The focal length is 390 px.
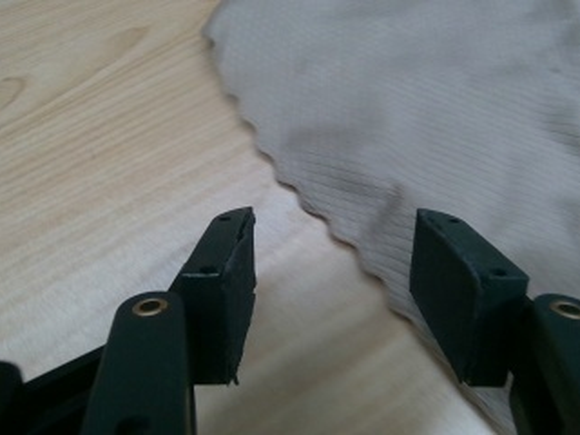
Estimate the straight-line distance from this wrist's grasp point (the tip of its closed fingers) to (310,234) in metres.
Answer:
0.014

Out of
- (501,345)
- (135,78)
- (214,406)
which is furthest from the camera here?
(135,78)

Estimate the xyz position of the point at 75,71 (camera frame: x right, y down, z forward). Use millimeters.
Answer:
(-83, -57, 153)

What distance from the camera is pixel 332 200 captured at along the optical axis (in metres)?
0.130

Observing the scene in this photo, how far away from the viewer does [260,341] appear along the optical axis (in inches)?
4.36

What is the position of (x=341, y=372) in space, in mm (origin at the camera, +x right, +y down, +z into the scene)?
(14, 42, 107)

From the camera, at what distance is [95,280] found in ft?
0.386

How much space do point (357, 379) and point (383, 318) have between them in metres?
0.019

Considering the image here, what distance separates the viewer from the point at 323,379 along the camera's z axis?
0.107 metres

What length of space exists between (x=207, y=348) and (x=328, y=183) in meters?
0.074

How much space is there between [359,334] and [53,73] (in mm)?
148

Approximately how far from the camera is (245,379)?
10.6 cm

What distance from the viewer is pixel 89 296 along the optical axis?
0.116m

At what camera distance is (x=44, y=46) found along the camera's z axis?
15.8cm

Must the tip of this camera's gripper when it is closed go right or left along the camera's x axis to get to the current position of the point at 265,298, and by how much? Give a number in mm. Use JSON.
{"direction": "left", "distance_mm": 19}

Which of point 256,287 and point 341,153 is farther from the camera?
point 341,153

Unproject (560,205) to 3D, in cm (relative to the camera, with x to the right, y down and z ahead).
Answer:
(9.1, -0.4, 12.9)

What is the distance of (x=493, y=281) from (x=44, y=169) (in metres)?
0.139

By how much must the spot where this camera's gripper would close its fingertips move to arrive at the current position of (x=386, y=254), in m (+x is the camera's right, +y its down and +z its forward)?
(0.019, 0.009, 0.010)

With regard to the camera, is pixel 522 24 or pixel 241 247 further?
pixel 522 24

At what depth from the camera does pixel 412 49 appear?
16.0cm

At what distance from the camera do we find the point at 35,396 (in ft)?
0.205

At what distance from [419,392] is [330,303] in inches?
1.32

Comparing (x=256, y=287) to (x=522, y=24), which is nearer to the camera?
(x=256, y=287)

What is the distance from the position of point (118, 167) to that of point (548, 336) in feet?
0.421

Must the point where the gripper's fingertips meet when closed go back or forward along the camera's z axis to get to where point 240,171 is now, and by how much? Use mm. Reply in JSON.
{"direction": "forward", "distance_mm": 23}

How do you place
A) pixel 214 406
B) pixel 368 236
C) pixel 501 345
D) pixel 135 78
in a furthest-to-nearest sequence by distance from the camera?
pixel 135 78 → pixel 368 236 → pixel 214 406 → pixel 501 345
